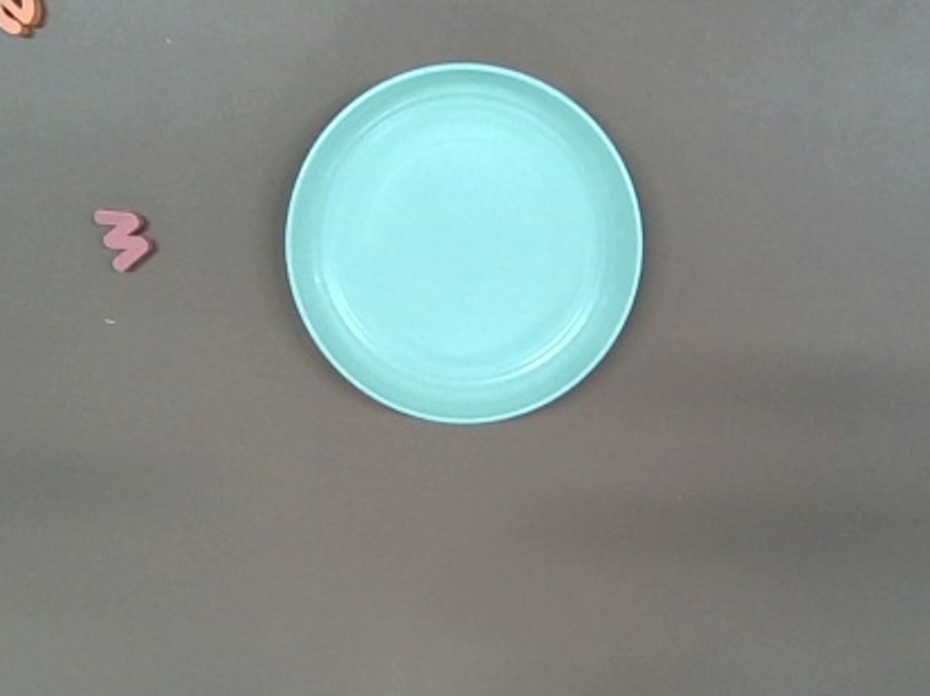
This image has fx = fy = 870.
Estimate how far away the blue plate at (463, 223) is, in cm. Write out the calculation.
Actual span ≈ 19.7 cm
Opposite edges: (465, 66), (465, 423)
Apparent span = 423 − 66 = 357 px
Distance = focal length × actual span / apparent span = 870 × 19.7 / 357 = 48.0 cm
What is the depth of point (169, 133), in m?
0.486
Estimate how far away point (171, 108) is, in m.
0.482
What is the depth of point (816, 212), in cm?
50.1
